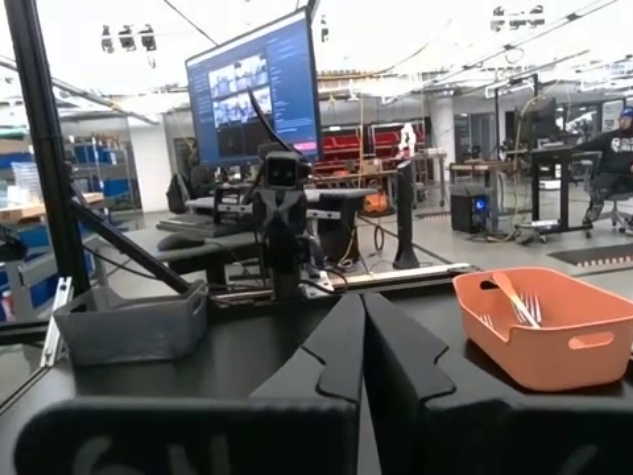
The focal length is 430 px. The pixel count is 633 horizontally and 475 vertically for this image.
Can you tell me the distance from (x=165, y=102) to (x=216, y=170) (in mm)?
3453

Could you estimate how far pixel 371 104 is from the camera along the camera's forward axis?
16.596 feet

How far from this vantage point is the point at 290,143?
1.309 metres

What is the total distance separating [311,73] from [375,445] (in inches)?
41.08

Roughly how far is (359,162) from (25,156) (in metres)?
3.474

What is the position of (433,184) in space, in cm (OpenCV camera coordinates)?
(145.0, -66.2, 534.3)

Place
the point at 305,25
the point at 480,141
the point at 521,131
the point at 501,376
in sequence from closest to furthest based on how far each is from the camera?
the point at 501,376 < the point at 305,25 < the point at 521,131 < the point at 480,141

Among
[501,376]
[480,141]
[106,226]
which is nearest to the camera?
[501,376]

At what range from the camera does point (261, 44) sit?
51.77 inches

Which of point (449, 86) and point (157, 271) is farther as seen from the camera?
point (449, 86)

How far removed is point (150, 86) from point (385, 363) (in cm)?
515.1

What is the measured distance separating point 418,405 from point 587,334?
17.54 inches

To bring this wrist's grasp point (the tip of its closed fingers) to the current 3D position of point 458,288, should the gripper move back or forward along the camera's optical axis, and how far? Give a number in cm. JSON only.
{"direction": "forward", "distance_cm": 48.3}

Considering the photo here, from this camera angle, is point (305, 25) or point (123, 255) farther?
point (305, 25)

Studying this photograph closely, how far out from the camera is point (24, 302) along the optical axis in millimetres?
2001

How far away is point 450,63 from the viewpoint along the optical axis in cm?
497.7

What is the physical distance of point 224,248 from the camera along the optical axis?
3.571 feet

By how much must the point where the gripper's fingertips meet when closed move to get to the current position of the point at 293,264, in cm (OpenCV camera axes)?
(-5.1, 2.8, 64.2)

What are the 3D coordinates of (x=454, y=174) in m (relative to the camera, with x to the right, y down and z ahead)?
(1.628, -0.739, 5.077)

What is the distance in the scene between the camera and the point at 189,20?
4494mm

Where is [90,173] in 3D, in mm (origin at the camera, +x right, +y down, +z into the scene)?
(-2289, -647, 4343)

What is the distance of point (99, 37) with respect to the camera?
4.420 metres

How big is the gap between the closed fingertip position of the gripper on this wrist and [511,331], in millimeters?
402

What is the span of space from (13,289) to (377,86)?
164.48 inches

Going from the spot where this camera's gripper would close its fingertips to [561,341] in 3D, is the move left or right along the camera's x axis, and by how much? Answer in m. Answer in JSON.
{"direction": "right", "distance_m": 0.232}

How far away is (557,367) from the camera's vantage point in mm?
431
